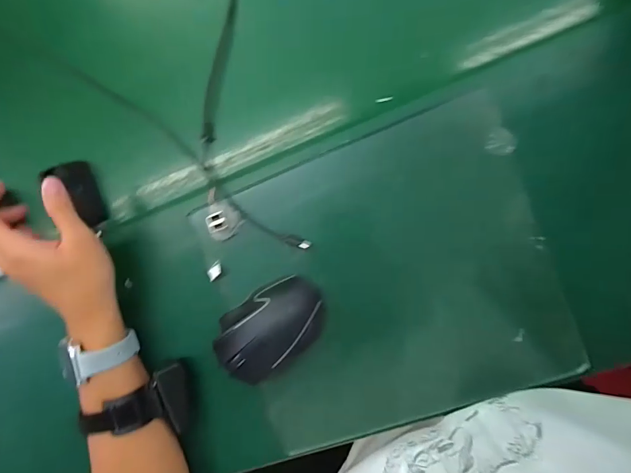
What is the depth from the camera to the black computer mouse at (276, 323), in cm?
36.5
